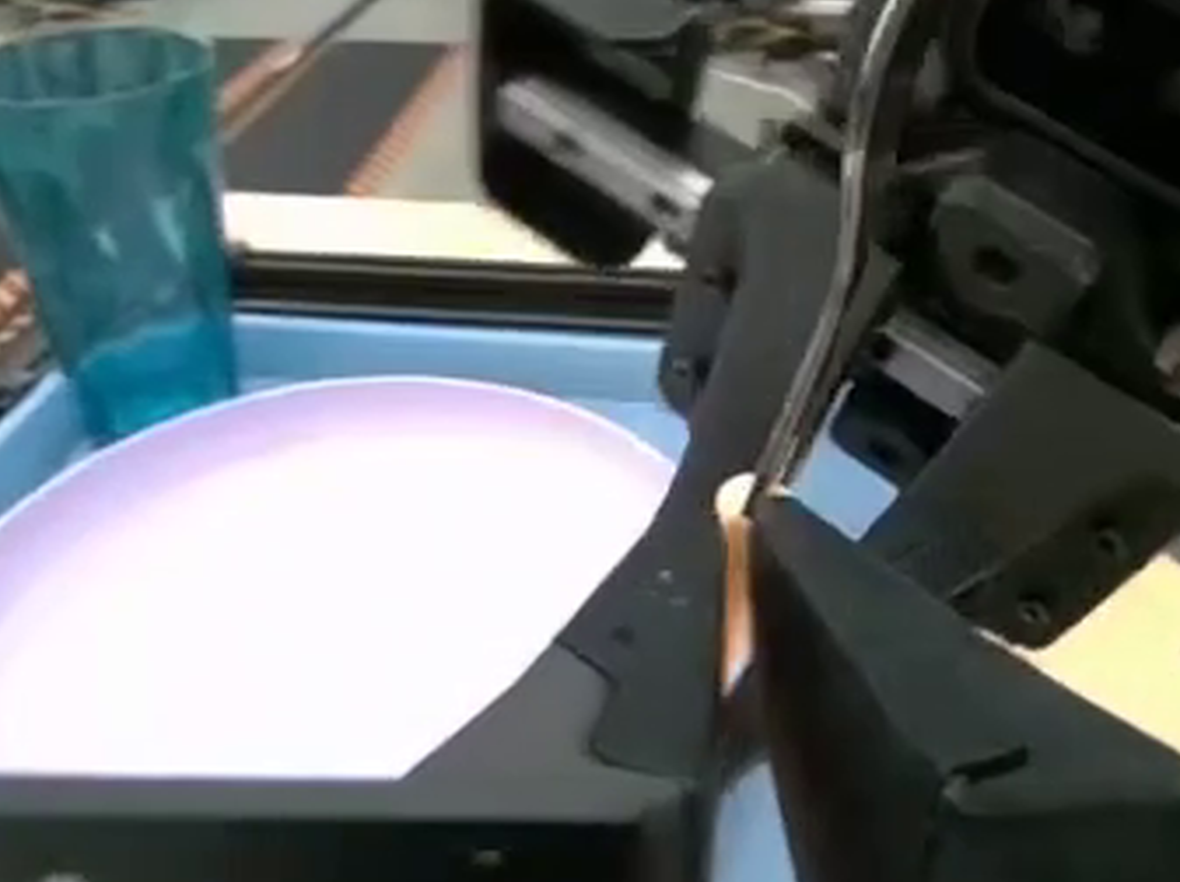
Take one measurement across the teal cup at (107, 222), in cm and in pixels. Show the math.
True size: about 7.5 cm
Edge pixels: (17, 258), (216, 181)
Apparent size = sqrt((216 - 17)^2 + (258 - 181)^2) = 213 px
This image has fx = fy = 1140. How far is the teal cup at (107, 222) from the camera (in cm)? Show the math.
Distance = focal length * true size / apparent size = 1140 * 7.5 / 213 = 40.1 cm
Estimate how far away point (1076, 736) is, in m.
0.062
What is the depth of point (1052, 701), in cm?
6.6
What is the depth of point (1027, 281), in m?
0.151
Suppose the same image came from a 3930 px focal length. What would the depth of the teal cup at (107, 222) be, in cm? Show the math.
Distance = focal length * true size / apparent size = 3930 * 7.5 / 213 = 138.4 cm
